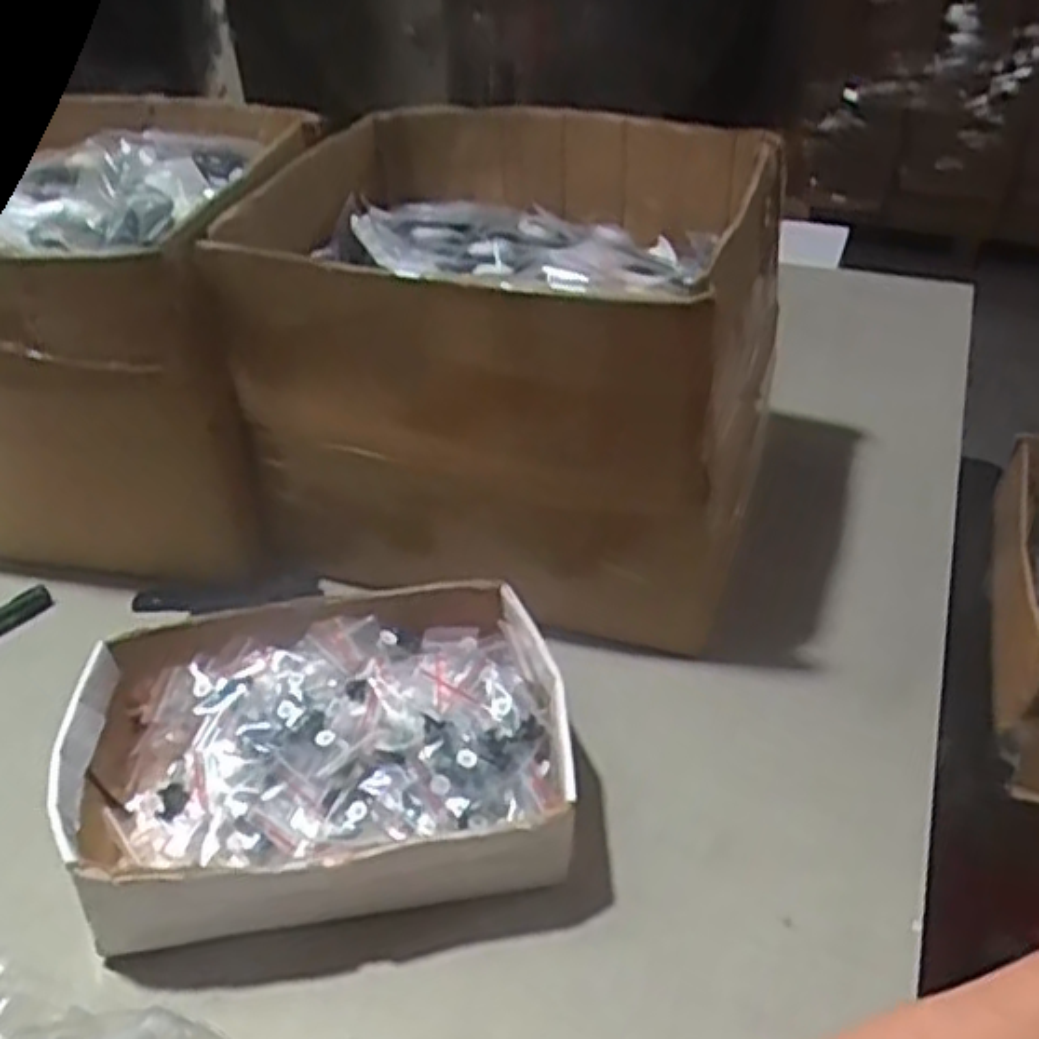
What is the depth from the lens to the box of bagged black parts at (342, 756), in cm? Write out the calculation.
Edges: (47, 797), (567, 714)
Physical span across the line of sight ≈ 28.1 cm
Span in pixels = sqrt((567 - 47)^2 + (797 - 714)^2) = 527 px
Focal length ≈ 1080 px
Depth = focal length * physical span / span in pixels = 1080 * 28.1 / 527 = 57.6 cm
